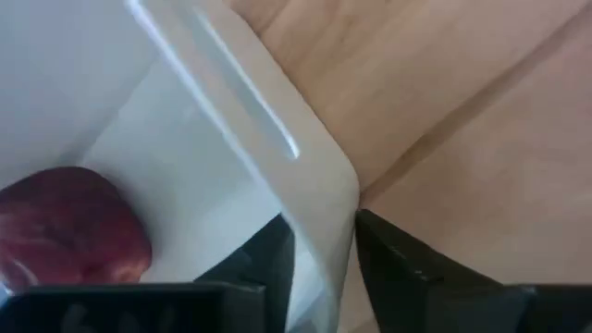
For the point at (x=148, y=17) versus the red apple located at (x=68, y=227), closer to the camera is the point at (x=148, y=17).
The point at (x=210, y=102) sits 3 in from the camera.
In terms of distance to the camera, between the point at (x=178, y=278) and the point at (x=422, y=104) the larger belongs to the point at (x=178, y=278).
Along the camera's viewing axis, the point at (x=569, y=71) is 4 in out.
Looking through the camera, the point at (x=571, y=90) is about 4 in away.
